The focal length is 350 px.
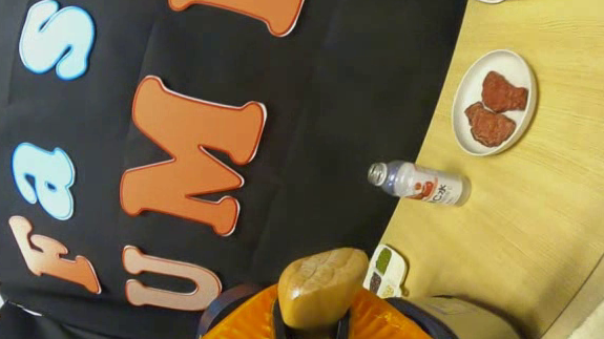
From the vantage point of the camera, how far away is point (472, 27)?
24.27 inches

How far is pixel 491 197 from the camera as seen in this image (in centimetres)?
50.0

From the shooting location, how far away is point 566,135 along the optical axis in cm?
35.4

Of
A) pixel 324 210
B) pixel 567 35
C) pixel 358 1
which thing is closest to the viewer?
pixel 567 35

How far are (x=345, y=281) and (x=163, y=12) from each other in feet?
2.425

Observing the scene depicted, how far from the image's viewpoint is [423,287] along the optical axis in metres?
0.624

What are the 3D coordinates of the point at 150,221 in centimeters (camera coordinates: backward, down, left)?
(-81.3, 16.5, 39.3)

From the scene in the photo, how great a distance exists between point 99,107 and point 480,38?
878mm

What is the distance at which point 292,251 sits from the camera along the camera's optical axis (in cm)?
88.6

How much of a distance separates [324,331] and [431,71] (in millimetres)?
761

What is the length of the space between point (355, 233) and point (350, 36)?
563 mm

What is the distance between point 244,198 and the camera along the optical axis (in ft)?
2.648

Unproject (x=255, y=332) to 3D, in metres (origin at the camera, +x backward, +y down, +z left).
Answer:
(-0.095, 0.059, 0.014)

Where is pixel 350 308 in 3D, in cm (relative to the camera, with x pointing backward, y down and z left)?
(-10.7, 5.5, -1.6)

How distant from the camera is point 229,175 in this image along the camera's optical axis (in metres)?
0.778

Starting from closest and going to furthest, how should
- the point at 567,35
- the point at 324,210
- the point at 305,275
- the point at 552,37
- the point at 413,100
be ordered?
the point at 305,275 → the point at 567,35 → the point at 552,37 → the point at 413,100 → the point at 324,210

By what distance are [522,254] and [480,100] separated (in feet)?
1.088

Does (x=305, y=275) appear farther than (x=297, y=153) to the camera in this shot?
No

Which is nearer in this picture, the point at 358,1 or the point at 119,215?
the point at 358,1

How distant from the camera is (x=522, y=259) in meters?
0.395

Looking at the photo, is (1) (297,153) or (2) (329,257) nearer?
(2) (329,257)

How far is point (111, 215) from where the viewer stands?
0.796 m

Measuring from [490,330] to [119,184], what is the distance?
830 mm
